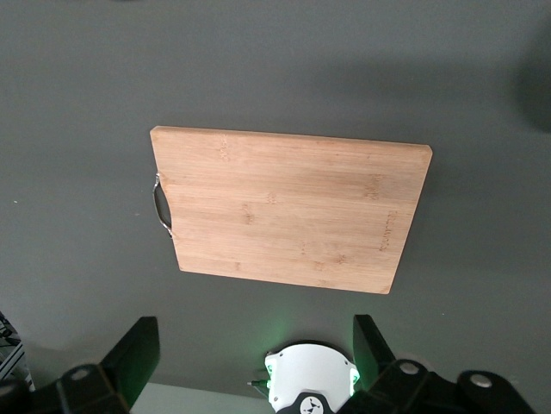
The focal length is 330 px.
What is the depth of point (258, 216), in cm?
45.2
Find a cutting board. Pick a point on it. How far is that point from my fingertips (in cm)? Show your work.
Where the fingertips would meet: at (257, 337), depth ≈ 16.4 cm
Cutting board: at (270, 207), depth ≈ 44.0 cm
Forward = object depth - fingertip depth = 44.0 - 16.4 = 27.6 cm
Right of the fingertips ≈ 0.1 cm
Down from the fingertips ≈ -6.7 cm
Straight-line distance = sqrt(forward^2 + right^2 + down^2) = sqrt(27.6^2 + 0.1^2 + (-6.7)^2) = 28.4 cm
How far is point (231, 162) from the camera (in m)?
0.410
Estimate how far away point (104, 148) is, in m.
0.440
